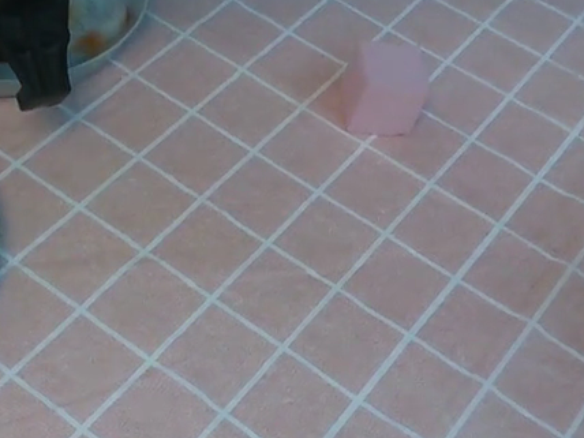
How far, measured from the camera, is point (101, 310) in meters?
0.581

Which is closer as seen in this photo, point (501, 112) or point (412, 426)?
point (412, 426)

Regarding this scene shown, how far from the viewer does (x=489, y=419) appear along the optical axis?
60.9cm

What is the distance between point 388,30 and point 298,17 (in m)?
0.061

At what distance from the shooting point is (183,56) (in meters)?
0.745

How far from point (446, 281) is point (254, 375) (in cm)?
13.6

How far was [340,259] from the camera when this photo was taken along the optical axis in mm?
658

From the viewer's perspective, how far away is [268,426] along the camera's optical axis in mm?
565

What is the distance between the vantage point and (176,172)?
0.668m

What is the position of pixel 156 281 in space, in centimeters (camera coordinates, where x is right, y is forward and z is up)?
(-6.6, 60.6, -3.1)

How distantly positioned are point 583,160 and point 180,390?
1.091ft

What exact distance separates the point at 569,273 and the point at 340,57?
197 mm

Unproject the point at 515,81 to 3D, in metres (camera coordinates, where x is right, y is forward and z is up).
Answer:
(0.139, 0.822, 0.087)

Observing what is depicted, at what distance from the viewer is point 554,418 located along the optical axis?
62.2 cm

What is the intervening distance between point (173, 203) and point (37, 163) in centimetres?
7.5

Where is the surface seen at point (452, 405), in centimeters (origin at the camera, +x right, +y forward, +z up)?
(7.5, 60.9, -9.0)

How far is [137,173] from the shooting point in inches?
25.89

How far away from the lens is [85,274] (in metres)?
0.595

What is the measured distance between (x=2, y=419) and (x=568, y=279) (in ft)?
1.080
